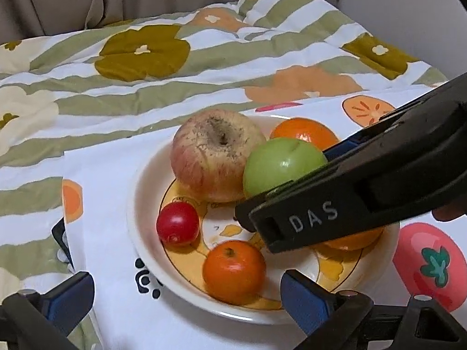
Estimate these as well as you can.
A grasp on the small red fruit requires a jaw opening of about 0.030 meters.
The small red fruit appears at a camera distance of 0.233 meters.
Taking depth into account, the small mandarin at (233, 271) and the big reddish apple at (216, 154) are 0.079 meters apart.
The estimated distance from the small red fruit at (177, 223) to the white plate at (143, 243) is 0.029 meters.
